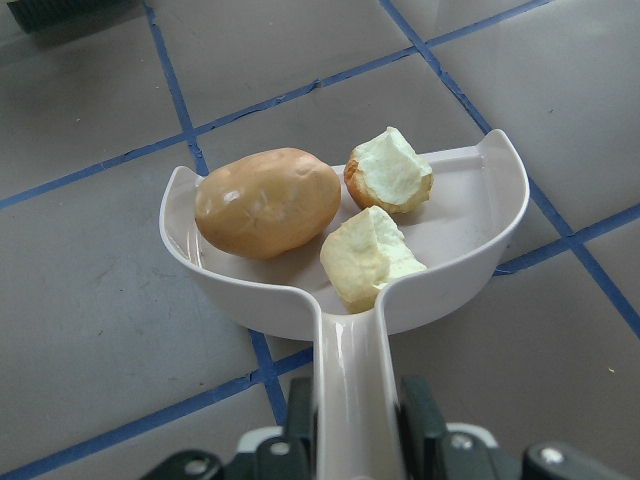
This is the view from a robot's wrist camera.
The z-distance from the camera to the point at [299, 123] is 17 in.
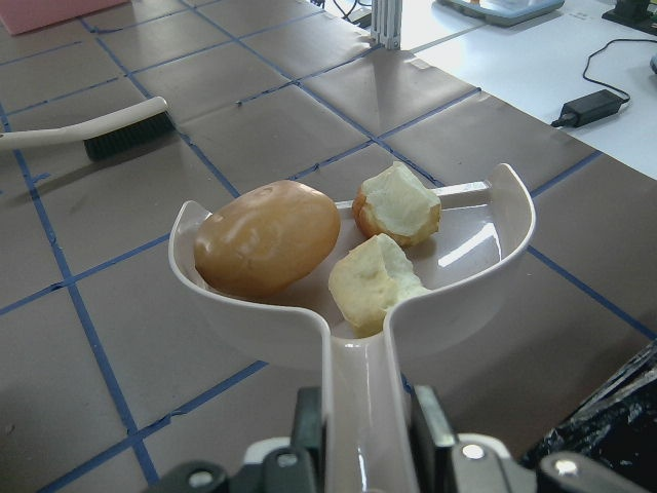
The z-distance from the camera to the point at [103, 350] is 20 in.
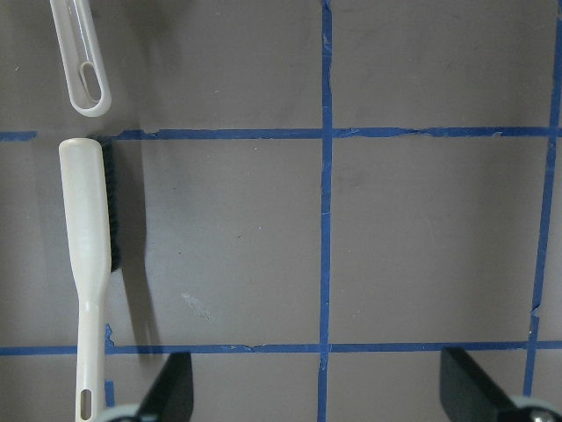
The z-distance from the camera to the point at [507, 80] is 16 in.
